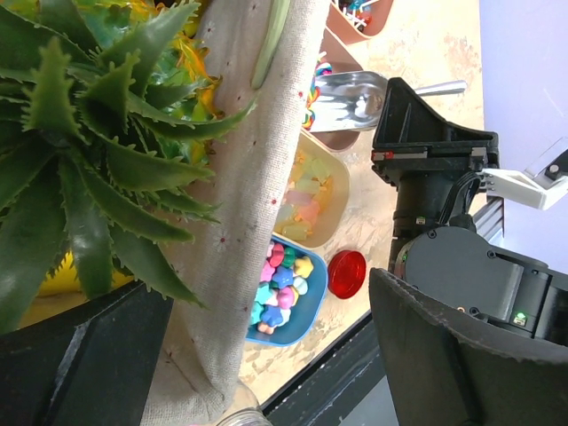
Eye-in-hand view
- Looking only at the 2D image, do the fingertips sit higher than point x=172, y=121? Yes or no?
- No.
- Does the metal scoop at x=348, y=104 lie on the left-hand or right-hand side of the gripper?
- Right for the metal scoop at x=348, y=104.
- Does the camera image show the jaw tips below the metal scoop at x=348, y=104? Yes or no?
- Yes.
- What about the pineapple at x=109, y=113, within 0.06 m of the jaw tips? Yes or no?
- No.
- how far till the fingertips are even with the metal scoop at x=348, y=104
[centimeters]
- 23.4 cm.
